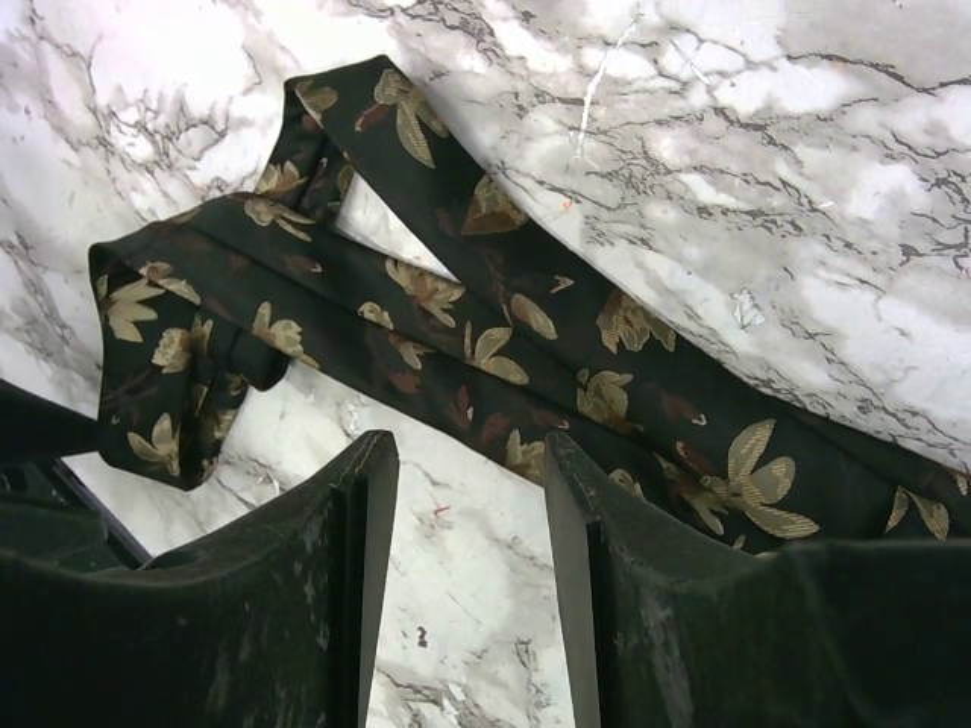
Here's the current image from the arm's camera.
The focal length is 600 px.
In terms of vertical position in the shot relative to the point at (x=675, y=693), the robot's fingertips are further up.
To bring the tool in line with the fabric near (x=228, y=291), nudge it left.
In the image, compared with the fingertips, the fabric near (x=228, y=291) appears higher.
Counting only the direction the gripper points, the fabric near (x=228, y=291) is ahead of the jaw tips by 7.7 cm.
